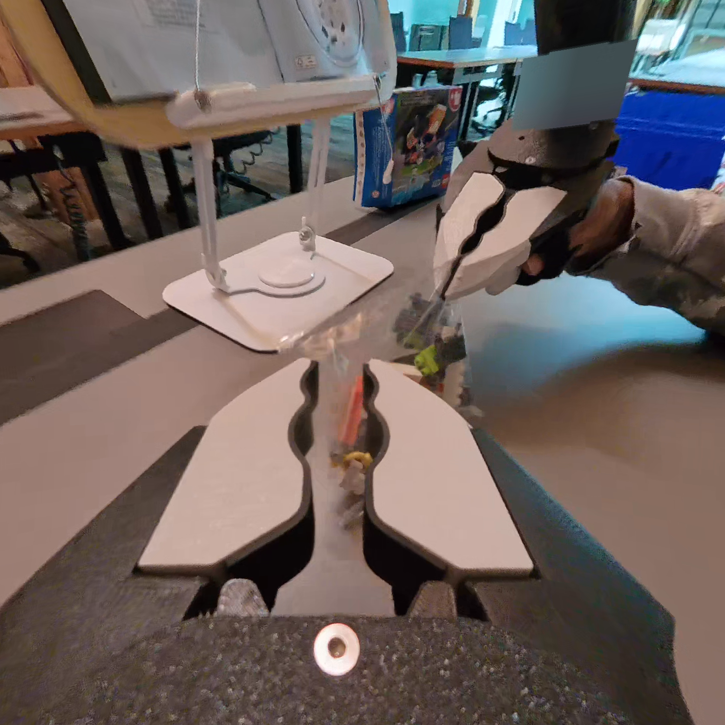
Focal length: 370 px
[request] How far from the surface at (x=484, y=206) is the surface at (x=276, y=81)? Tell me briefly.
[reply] 187 mm or so.
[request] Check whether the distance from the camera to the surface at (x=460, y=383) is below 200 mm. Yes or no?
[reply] No
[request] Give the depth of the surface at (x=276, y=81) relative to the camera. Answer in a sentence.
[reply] The surface at (x=276, y=81) sits about 297 mm away.
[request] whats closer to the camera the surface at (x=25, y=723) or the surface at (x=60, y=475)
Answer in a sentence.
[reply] The surface at (x=25, y=723) is closer.
